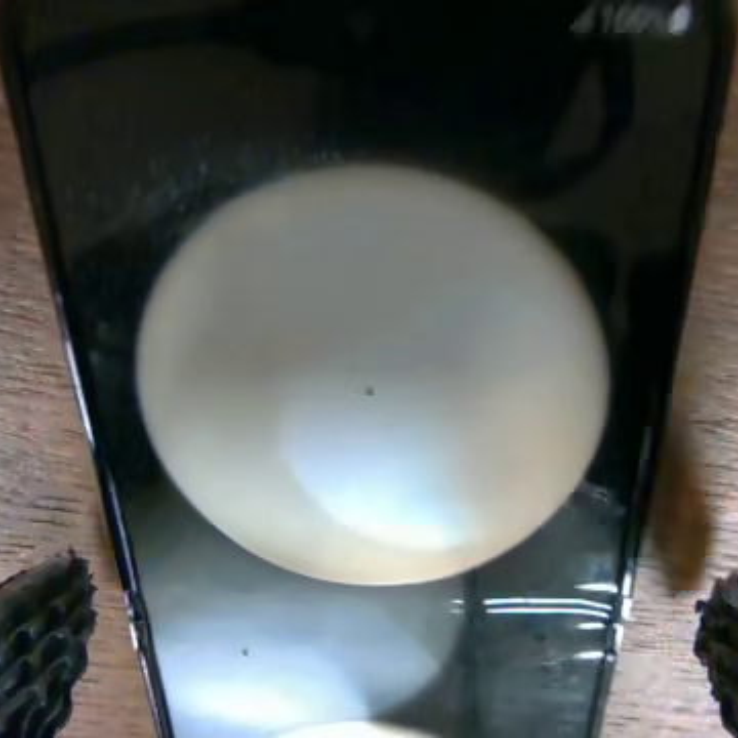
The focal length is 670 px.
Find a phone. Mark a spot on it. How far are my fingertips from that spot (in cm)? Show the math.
Where the fingertips would meet: pixel (404, 606), depth ~ 9.5 cm
Phone: pixel (548, 99), depth ~ 6.7 cm
Ahead = object depth - fingertip depth = 6.7 - 9.5 = -2.8 cm
Right of the fingertips ~ 1.5 cm
Down from the fingertips ~ -6.1 cm
Straight-line distance = sqrt(ahead**2 + right**2 + down**2) = sqrt((-2.8)**2 + 1.5**2 + (-6.1)**2) = 6.9 cm
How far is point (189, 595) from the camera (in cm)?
9.7
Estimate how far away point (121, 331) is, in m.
0.079
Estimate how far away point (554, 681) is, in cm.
10.4
